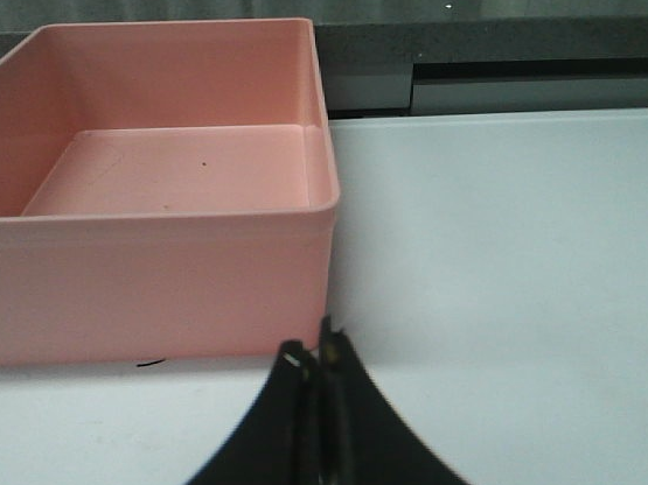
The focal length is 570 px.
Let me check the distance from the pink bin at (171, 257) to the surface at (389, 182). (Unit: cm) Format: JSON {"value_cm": 25.1}
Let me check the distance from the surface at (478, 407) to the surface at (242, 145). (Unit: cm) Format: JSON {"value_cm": 32.7}
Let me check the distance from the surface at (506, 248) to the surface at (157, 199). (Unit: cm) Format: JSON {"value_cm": 26.4}
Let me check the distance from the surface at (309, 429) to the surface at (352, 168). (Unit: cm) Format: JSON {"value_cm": 42.0}
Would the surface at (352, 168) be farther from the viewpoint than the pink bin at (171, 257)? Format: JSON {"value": true}
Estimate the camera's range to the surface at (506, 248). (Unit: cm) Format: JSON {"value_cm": 40.2}
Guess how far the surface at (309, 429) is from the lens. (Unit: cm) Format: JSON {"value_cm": 8.7}
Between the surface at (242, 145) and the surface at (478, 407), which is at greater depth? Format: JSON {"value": "surface at (242, 145)"}
